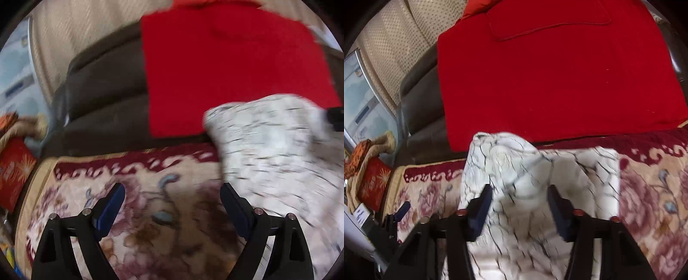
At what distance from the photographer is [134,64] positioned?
1.163 ft

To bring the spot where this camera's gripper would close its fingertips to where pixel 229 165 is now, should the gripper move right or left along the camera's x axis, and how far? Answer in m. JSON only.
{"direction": "right", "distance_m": 0.073}

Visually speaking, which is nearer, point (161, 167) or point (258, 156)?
point (258, 156)

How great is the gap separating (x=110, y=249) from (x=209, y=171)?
20.1 cm

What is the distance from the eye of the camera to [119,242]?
14.3 cm

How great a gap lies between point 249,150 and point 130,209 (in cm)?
19.7

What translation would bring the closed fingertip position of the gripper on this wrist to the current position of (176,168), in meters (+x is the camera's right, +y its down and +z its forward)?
(0.009, 0.001, 0.106)

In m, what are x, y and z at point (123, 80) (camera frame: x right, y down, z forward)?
(-0.160, -0.226, 0.378)

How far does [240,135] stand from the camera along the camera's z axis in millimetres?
167

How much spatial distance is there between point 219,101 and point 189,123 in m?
0.10

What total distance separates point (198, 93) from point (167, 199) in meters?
0.27

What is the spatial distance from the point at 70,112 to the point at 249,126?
710 millimetres

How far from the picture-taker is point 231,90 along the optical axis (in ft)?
1.01

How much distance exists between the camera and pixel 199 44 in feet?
1.00

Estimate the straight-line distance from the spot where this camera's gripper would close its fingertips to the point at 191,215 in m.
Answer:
0.07

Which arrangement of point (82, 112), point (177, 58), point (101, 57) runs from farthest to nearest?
point (82, 112) → point (101, 57) → point (177, 58)

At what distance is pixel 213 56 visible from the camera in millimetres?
305

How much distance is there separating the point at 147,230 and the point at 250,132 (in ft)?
0.65

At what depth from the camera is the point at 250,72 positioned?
0.941 feet

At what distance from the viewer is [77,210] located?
21.7 cm

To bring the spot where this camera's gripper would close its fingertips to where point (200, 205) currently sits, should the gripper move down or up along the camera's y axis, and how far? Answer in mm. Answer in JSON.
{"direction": "down", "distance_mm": 43}

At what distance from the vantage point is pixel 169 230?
14.7 cm

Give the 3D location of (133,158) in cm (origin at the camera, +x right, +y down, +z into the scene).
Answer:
(-9.4, 2.5, 31.2)

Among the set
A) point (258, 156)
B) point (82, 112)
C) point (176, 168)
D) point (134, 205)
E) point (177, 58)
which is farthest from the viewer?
point (82, 112)

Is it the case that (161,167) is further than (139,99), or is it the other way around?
(139,99)

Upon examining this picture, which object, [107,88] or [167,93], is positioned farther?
[107,88]

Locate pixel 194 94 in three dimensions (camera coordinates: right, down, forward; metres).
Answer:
(0.061, -0.144, 0.326)
